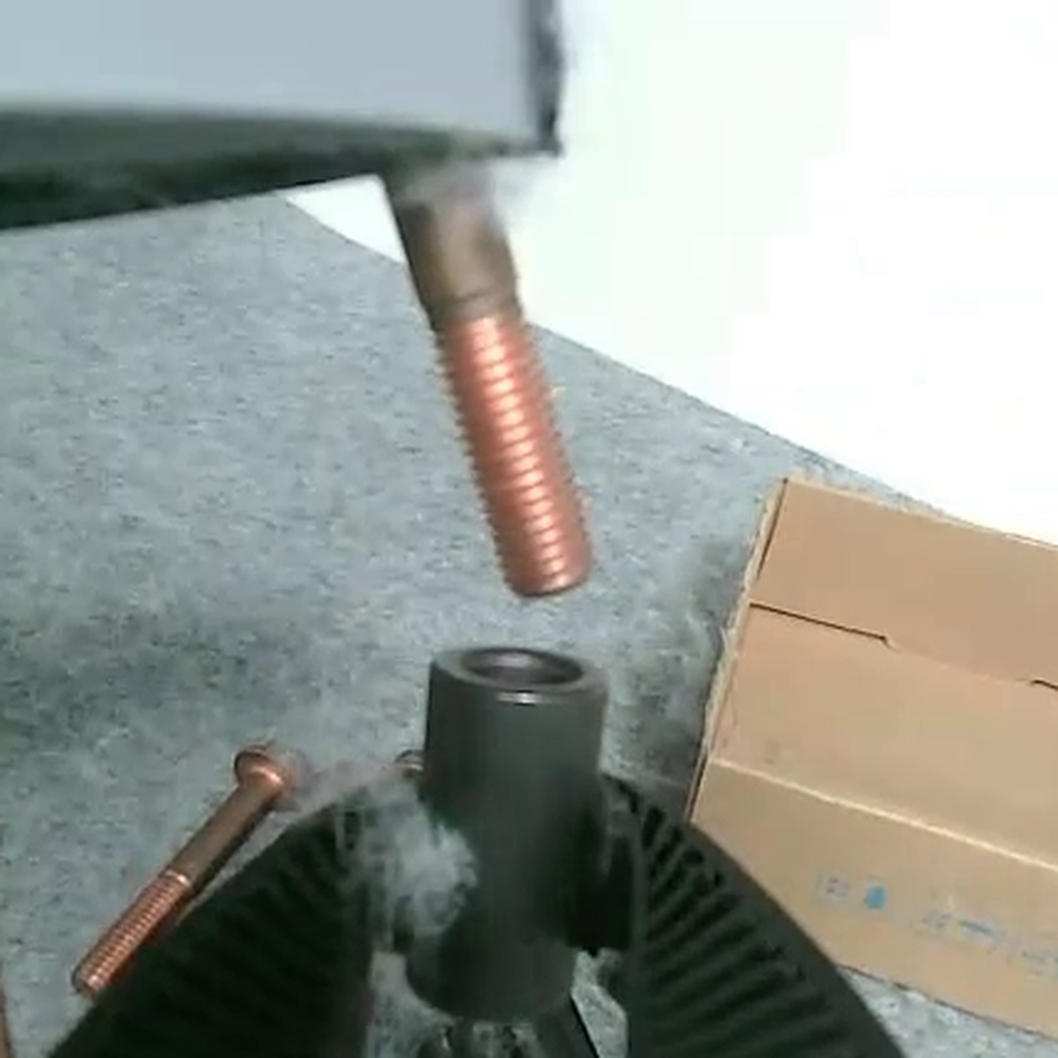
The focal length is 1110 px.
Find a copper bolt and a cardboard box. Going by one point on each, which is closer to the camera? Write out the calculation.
Copper bolt: pixel (267, 770), depth ≈ 28.0 cm
Cardboard box: pixel (1012, 765), depth ≈ 32.8 cm
Compare the depths: 28.0 < 32.8
Answer: copper bolt
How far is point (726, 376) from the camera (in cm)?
52.8
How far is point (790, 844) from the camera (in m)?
0.261
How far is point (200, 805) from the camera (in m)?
0.272
